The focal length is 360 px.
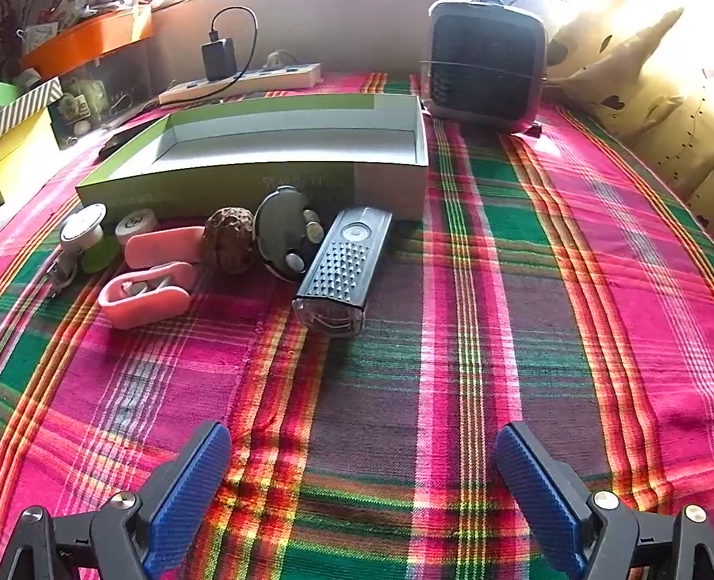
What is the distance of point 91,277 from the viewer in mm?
182

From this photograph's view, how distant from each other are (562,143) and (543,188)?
14.3 cm

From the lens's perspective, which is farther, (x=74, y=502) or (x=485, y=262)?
(x=485, y=262)

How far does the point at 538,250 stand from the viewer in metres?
0.185

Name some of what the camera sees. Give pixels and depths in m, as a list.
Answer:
- pink case (154, 301): 0.144 m
- small heater (483, 71): 0.277 m
- tape roll (137, 224): 0.182 m
- open green box (269, 168): 0.183 m
- black bike light (342, 274): 0.139 m

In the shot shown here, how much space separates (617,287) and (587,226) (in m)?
0.057

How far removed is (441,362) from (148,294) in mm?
129

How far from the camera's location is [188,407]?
123 millimetres

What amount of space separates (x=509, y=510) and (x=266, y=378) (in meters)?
0.100

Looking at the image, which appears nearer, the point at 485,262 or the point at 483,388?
the point at 483,388

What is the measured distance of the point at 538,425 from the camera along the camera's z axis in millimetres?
115

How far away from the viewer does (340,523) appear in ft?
0.307

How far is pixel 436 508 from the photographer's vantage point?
0.096m

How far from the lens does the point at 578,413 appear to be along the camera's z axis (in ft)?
0.382

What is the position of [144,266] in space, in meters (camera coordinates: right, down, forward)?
(-0.110, -0.015, 0.166)

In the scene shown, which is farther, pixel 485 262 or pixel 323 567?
pixel 485 262

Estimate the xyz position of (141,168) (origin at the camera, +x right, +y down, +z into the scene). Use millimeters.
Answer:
(-193, -114, 273)

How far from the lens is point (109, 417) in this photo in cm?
11.8
